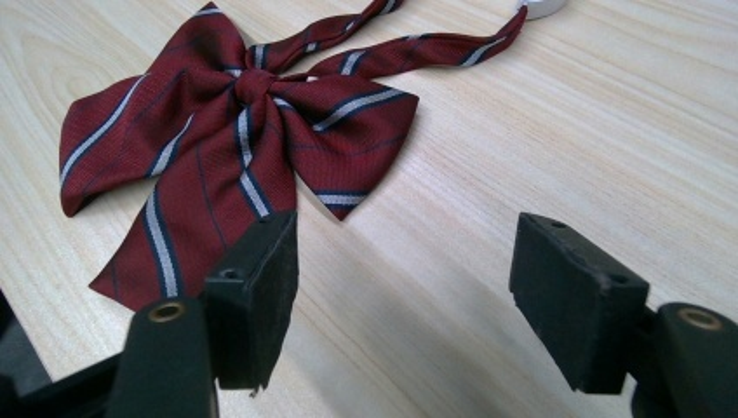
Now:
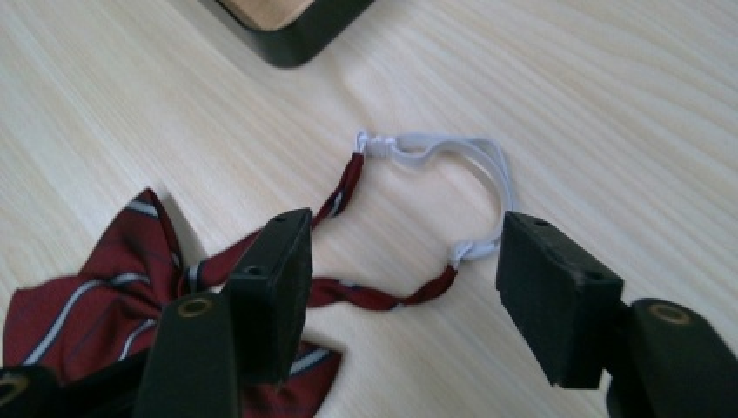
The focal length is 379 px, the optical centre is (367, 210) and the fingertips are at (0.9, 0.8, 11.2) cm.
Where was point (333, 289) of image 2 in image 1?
[401, 49]
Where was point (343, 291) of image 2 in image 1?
[412, 46]
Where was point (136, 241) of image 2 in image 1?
[202, 40]
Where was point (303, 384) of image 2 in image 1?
[379, 113]
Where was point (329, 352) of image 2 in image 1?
[406, 94]
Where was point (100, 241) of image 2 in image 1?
[162, 51]
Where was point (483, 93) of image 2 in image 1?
out of view
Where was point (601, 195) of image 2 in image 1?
out of view
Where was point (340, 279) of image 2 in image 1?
[408, 35]
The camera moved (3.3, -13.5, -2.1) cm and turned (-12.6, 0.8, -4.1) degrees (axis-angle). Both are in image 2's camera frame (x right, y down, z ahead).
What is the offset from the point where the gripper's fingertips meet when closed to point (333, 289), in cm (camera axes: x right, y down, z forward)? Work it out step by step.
Same point in image 1: (401, 49)
Lens distortion: small
Without the rotation = (401, 49) rotated by (12.6, -0.8, 4.1) degrees = (416, -58)
Parallax in y = -58 - 289 = -347 px
Pixels from centre = -58 - 210 = -268 px
Depth = (focal length · move down - pixels from centre · move ahead) / parallax = (379 · (-13.5) - (-268) · (-2.1)) / (-347) = (-5116.5 - 562.8) / (-347) = -5679.3 / (-347) = 16.4 cm
Right of the camera = (x - centre x) · depth / focal length = (333 - 367) · 16.4 / 379 = -1.5 cm
Down from the camera = (y - centre y) · depth / focal length = (289 - 210) · 16.4 / 379 = 3.4 cm
Offset = (right, down, depth) - fingertips = (-1.5, 3.4, 16.4) - (0.9, 0.8, 11.2) = (-2.4, 2.6, 5.2) cm
Between the fingers? no
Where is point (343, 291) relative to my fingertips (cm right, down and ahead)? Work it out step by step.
Same point in image 1: (412, 46)
Lens distortion: small
Without the rotation = (412, 46) rotated by (12.6, -0.8, 4.1) degrees = (429, -61)
Parallax in y = -61 - 291 = -352 px
Pixels from centre = -61 - 210 = -271 px
Depth = (focal length · move down - pixels from centre · move ahead) / parallax = (379 · (-13.5) - (-271) · (-2.1)) / (-352) = (-5116.5 - 569.1) / (-352) = -5685.6 / (-352) = 16.2 cm
Right of the camera = (x - centre x) · depth / focal length = (343 - 367) · 16.2 / 379 = -1.0 cm
Down from the camera = (y - centre y) · depth / focal length = (291 - 210) · 16.2 / 379 = 3.5 cm
Offset = (right, down, depth) - fingertips = (-1.0, 3.5, 16.2) - (0.9, 0.8, 11.2) = (-1.9, 2.7, 5.0) cm
Between the fingers? no
